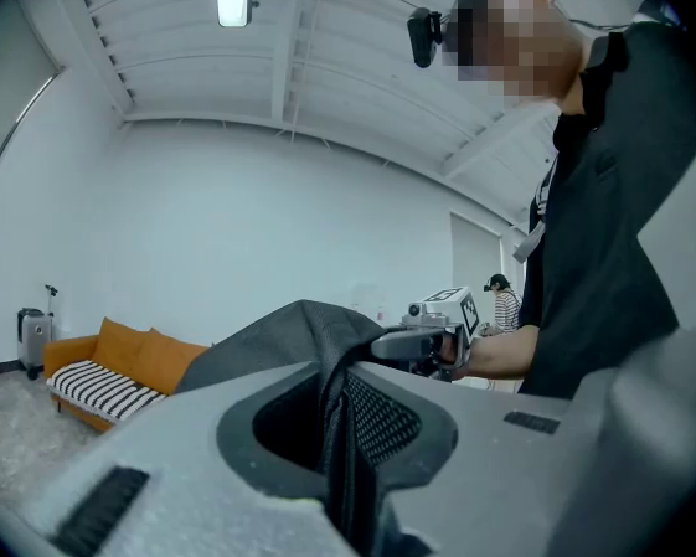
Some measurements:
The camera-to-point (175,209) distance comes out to 1.13 m.
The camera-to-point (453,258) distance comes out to 2.03 m.
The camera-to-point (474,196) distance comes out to 2.04 m.
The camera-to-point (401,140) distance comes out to 1.64 m.
